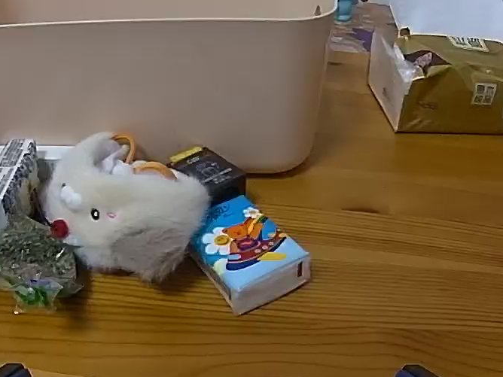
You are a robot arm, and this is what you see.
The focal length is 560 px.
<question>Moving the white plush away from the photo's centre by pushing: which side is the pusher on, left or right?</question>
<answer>Right.</answer>
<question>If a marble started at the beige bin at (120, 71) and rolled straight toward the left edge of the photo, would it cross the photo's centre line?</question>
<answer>No.</answer>
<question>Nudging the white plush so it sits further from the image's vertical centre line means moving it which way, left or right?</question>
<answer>Left.</answer>
